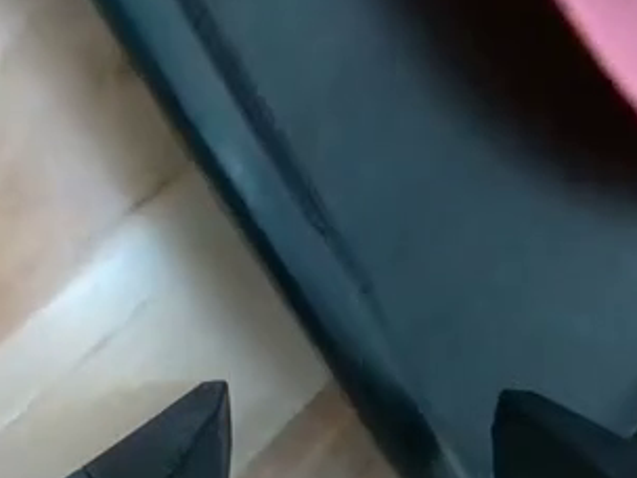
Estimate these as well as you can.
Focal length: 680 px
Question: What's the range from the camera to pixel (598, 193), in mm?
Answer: About 158 mm.

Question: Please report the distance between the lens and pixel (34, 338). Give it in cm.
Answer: About 10.3 cm.

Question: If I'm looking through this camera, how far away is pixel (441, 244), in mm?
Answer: About 135 mm.

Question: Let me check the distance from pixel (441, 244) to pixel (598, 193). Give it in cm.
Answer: About 4.7 cm.

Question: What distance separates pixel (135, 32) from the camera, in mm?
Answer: About 90 mm.

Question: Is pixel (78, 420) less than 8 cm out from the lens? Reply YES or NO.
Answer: NO.

